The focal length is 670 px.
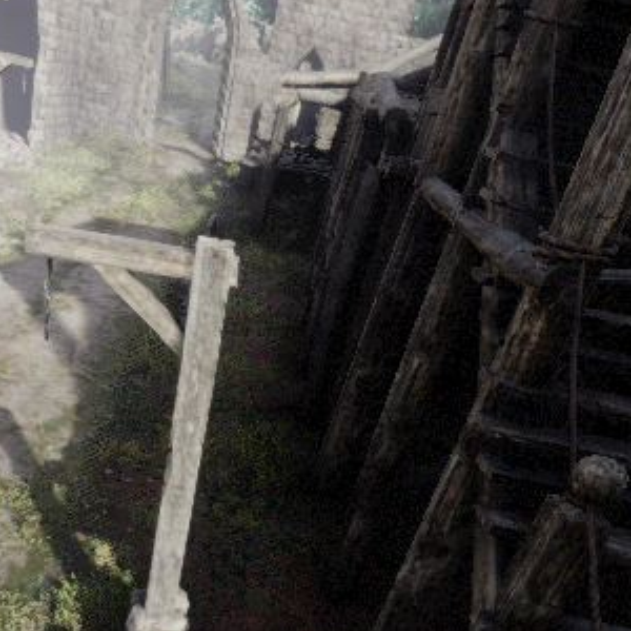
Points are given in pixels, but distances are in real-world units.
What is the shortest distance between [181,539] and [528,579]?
3.14m

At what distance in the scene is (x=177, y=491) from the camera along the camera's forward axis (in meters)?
5.63

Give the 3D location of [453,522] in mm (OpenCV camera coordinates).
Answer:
(1135, 1730, 5478)

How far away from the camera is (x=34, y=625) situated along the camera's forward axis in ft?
22.8

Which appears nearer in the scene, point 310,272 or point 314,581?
point 314,581

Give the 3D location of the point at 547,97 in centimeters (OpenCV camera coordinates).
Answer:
(188, -170, 629)

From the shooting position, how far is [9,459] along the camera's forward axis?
9.60 metres

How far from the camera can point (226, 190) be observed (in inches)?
1171

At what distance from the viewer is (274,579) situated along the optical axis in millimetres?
8695

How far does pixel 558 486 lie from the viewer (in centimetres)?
461

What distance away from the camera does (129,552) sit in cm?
852

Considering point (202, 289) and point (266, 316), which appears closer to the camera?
point (202, 289)

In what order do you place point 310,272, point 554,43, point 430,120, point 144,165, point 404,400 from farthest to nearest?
point 144,165 → point 310,272 → point 430,120 → point 404,400 → point 554,43

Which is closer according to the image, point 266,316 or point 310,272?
point 266,316

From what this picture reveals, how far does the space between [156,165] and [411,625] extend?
27611mm

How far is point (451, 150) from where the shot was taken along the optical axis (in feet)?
30.1

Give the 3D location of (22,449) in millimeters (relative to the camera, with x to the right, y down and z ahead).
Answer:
(-4591, 2077, 9927)

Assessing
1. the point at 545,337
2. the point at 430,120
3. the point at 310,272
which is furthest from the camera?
the point at 310,272

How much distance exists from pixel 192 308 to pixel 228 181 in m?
26.7

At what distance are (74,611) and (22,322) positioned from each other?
27.8 ft

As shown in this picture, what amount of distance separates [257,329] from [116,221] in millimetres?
8093

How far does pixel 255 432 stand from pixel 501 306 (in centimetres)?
663

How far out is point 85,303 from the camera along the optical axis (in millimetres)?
15801
